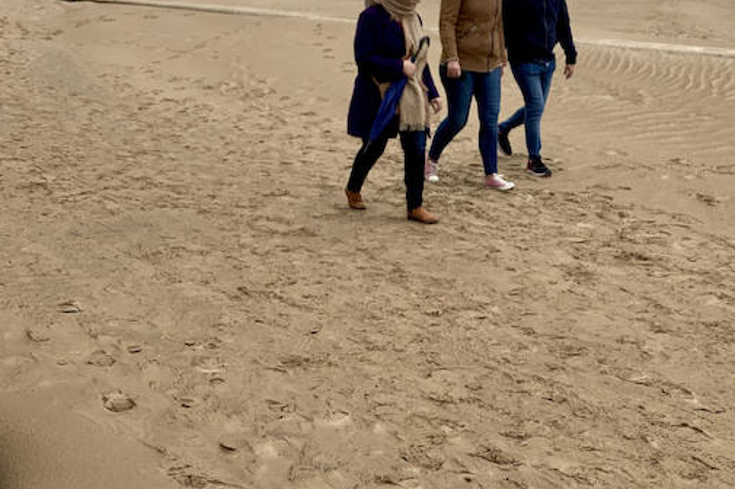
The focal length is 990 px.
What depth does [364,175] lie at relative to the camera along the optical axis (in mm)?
6304

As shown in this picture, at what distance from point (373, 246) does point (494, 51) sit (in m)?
1.85

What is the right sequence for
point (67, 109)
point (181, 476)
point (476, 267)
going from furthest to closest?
point (67, 109), point (476, 267), point (181, 476)

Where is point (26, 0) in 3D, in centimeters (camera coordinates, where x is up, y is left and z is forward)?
(503, 697, 2106)

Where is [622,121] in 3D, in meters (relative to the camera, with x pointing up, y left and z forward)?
(1.23, -2.55, 9.70)

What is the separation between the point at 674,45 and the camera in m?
13.4

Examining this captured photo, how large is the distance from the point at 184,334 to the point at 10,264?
140 cm

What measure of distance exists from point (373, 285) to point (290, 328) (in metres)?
0.69

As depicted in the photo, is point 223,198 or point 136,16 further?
point 136,16

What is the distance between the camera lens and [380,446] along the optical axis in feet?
11.0

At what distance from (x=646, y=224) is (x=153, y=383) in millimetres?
3491

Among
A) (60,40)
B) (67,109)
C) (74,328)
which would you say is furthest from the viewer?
(60,40)

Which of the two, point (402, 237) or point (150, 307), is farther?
point (402, 237)

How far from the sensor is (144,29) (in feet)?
52.3

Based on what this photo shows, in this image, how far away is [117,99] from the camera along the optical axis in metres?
11.0

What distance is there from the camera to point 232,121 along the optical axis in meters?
9.74

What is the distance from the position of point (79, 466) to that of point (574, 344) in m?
2.05

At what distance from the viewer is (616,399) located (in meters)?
3.66

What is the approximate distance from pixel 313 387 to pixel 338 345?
437mm

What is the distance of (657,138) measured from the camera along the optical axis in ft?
29.1

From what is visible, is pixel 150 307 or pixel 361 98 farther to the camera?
pixel 361 98

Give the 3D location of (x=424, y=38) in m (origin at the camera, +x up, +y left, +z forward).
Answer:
(1.21, -0.33, 5.77)

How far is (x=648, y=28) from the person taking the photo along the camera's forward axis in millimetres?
20609
